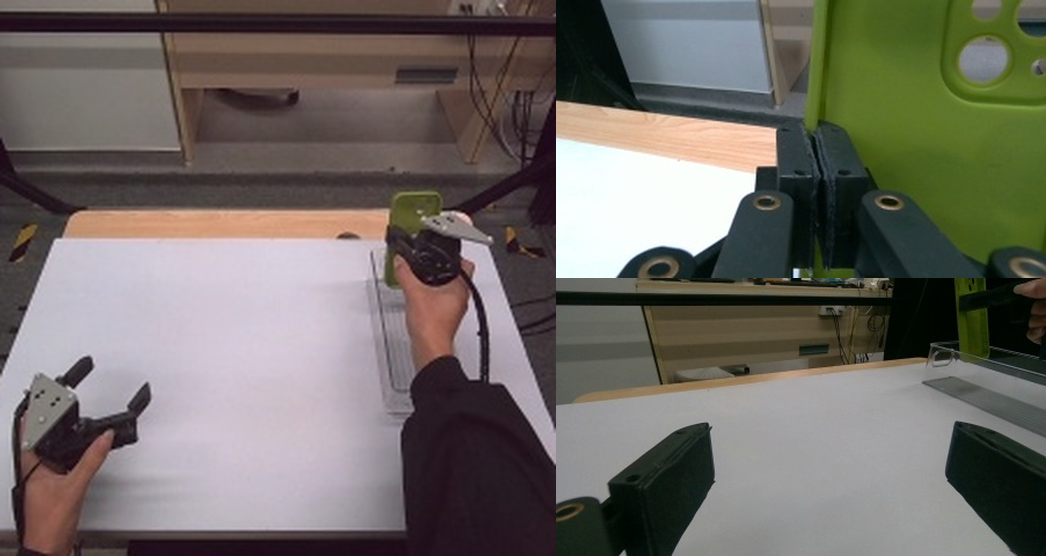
From the camera, how far is the case @ (949, 145) in centimeters? Round it. Digits only.
Answer:
12
Which is further into the scene, the spot at (744, 133) or the spot at (603, 169)?
Answer:
spot at (744, 133)
How far off is the spot at (629, 25) from whoever took this picture in centimeters? Round it. Digits only.
Answer:
150
Less than 17 centimetres from the camera: is that where the spot at (936, 199) is? Write 1 for yes and 0 for no.
Answer:
1
